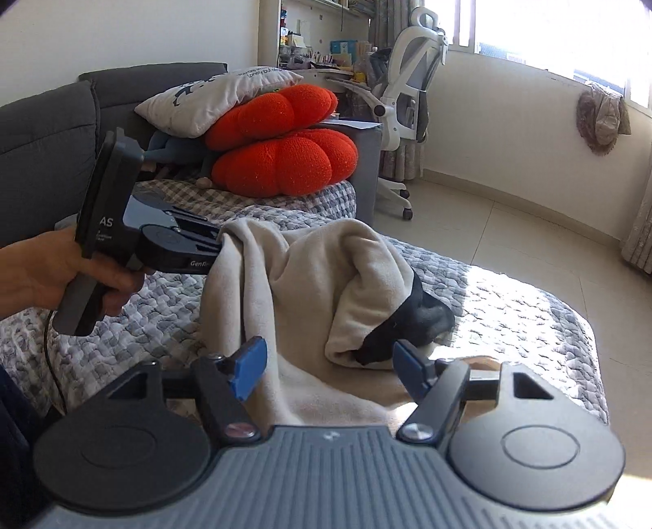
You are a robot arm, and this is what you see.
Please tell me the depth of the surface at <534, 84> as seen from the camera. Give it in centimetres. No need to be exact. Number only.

142

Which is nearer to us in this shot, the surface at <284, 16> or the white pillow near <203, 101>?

white pillow near <203, 101>

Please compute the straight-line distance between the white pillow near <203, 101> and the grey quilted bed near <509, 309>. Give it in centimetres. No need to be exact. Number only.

75

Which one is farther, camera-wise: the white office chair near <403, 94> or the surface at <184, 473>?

white office chair near <403, 94>

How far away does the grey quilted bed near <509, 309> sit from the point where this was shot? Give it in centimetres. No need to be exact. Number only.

31

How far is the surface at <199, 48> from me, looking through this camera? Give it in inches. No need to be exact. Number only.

38

